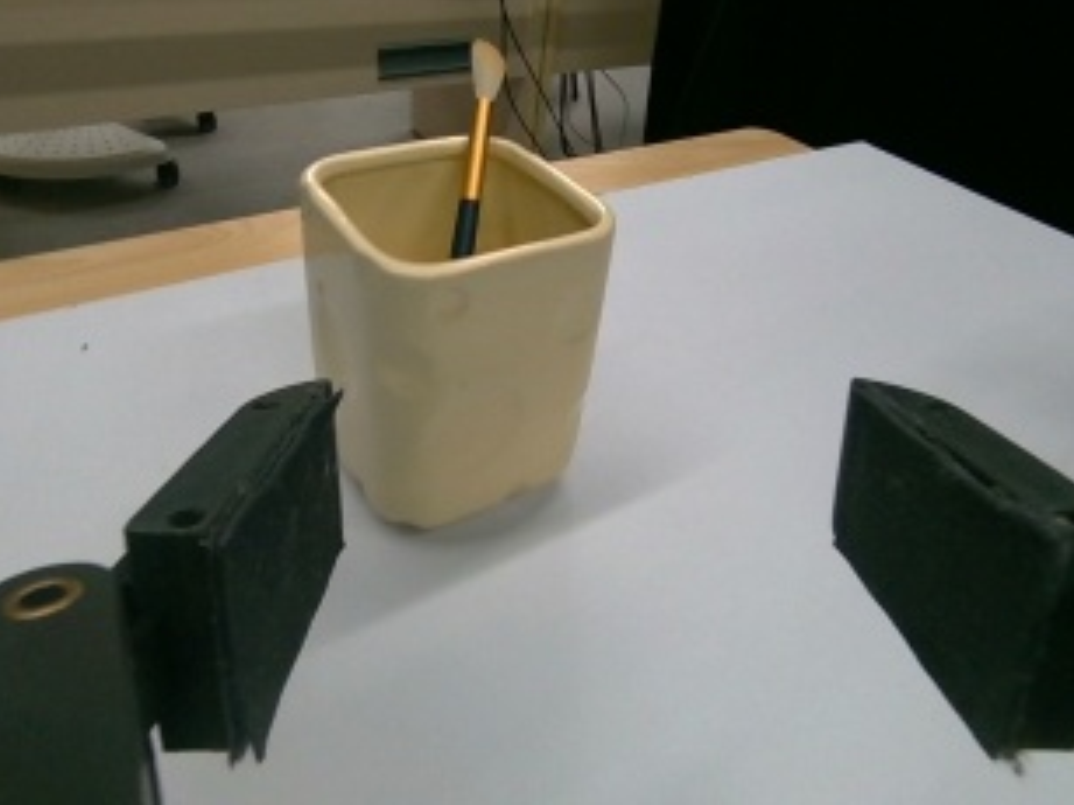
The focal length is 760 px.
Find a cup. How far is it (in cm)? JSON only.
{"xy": [453, 341], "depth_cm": 21.3}
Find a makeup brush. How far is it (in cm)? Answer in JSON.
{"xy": [467, 225], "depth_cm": 26.3}
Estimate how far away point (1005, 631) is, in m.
0.07
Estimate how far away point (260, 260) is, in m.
0.44
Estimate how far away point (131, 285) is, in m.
0.41
